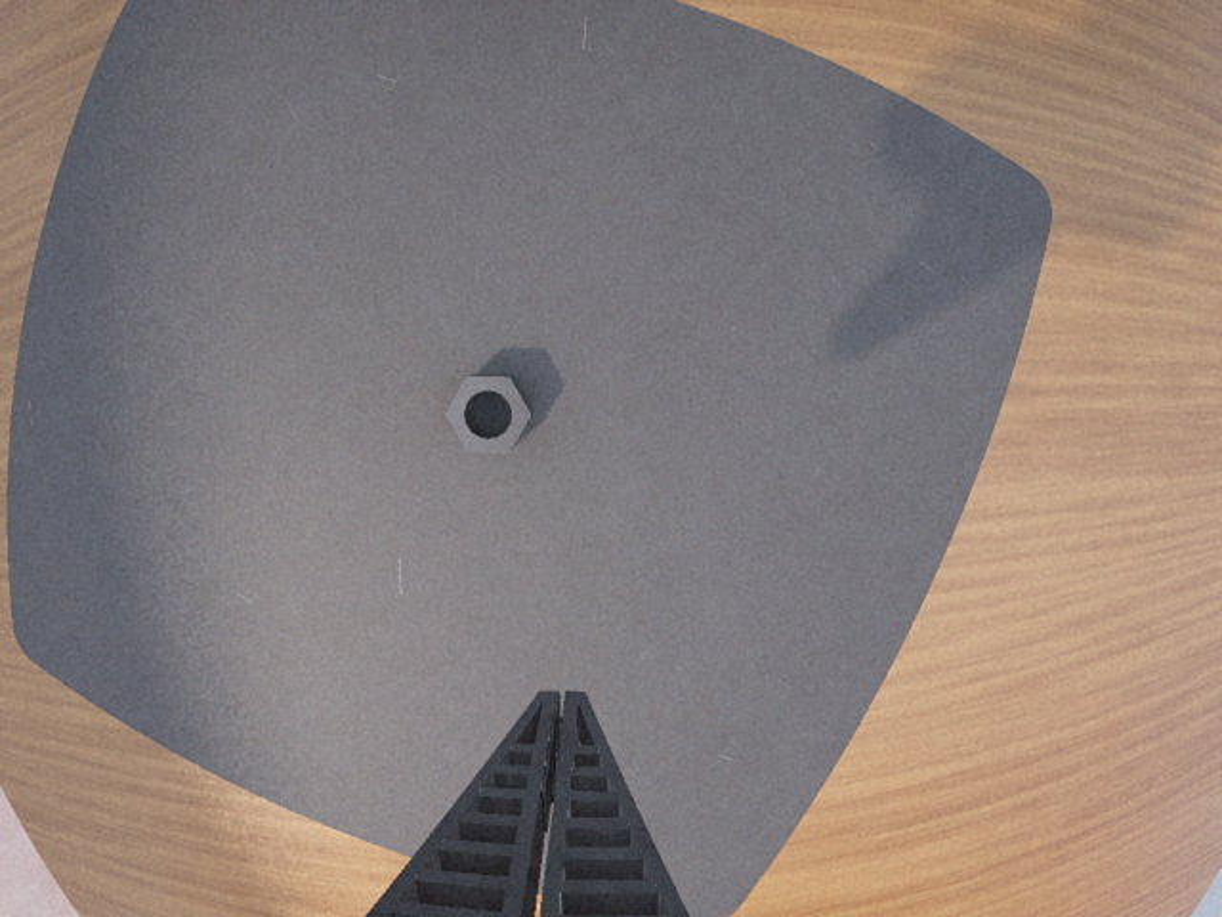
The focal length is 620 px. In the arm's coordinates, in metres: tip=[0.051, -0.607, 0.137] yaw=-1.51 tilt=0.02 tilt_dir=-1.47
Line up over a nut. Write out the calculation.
Nut: at (474, 430)
Where the gripper would land: (579, 548)
Gap right in the picture: about -0.035 m
Gap up in the picture: about 0.045 m
Picture right, in the arm's axes = (cos(yaw), sin(yaw)) = (cos(-1.51), sin(-1.51)) = (0.061, -0.998)
Picture up, in the arm's axes = (-sin(yaw), cos(yaw)) = (0.998, 0.061)
Move = gap right * picture right + gap up * picture up = -0.035 * (0.061, -0.998) + 0.045 * (0.998, 0.061) = (0.043, 0.038) m
Goal = tip + move = (0.051, -0.607) + (0.043, 0.038) = (0.094, -0.569) m
Length of the move = sqrt(0.043^2 + 0.038^2) = 0.057 m
Lined up already (within 0.02 m)? 0.057 >= 0.02, so no
